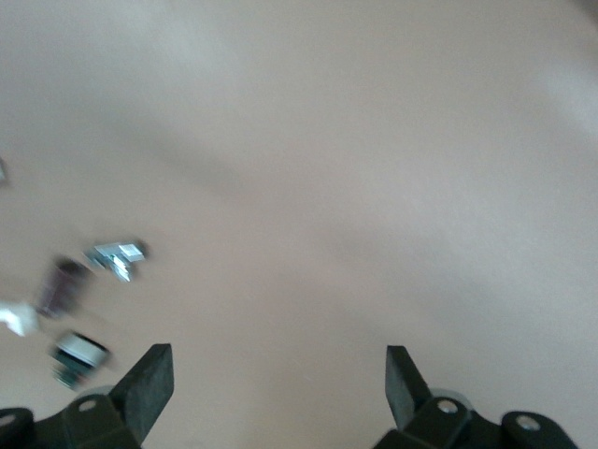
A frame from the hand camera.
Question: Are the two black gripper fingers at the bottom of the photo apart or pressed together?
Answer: The two fingers are apart, with a wide gap between them.

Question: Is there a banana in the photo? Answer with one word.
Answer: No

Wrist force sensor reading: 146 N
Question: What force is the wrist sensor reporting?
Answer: The wrist sensor is reporting 146 N.

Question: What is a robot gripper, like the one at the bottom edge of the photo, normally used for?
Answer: Grasping and holding objects

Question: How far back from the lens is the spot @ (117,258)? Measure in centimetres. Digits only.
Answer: 38.9

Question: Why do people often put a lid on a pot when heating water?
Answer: A lid keeps the heat in, so the water boils faster.

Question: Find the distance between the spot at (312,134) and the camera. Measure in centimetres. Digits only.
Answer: 38.0

